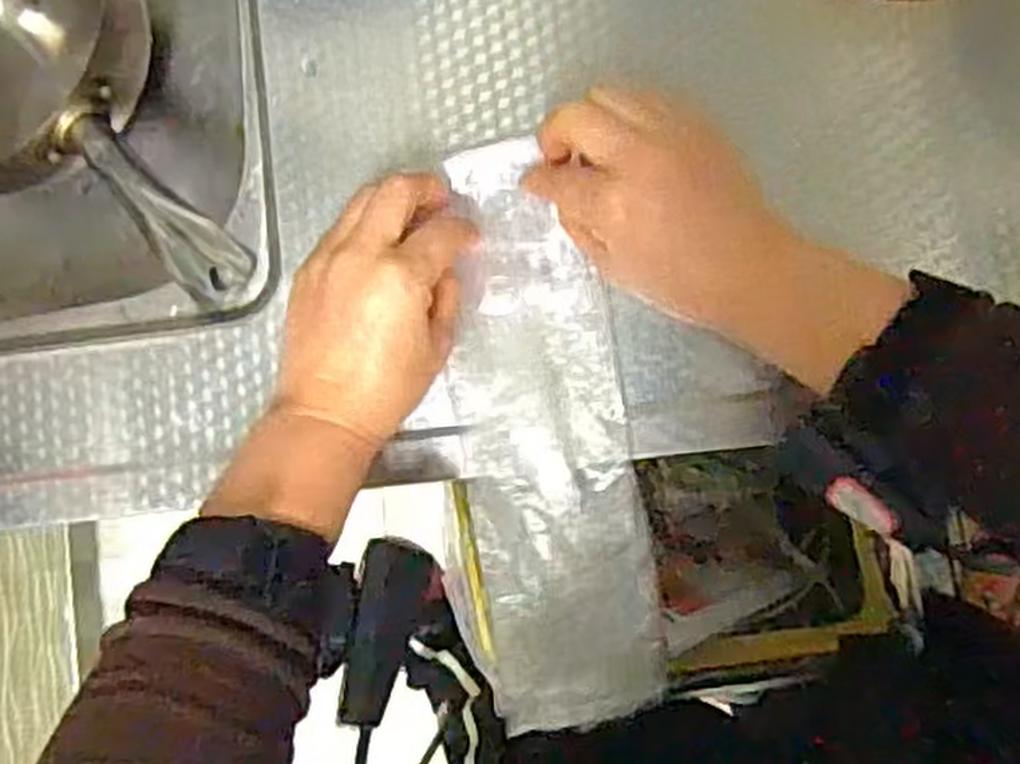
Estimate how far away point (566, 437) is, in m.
0.45
